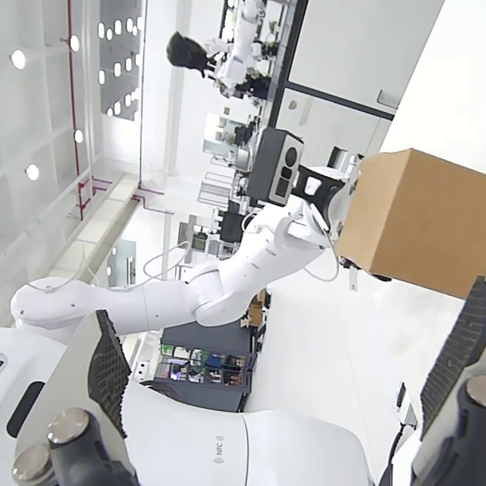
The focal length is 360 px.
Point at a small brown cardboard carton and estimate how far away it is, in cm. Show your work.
Position in the image: (428, 221)
Edge pixels: (405, 281), (446, 161)
Size in the image = √((446 − 405)² + (281 − 161)²) = 127 px
Physical size ≈ 8.0 cm
Depth = focal length × physical size ÷ size in the image = 360 × 8.0 ÷ 127 = 22.7 cm
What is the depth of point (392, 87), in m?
0.865
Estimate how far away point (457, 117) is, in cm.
48.3
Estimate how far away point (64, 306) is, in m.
0.565
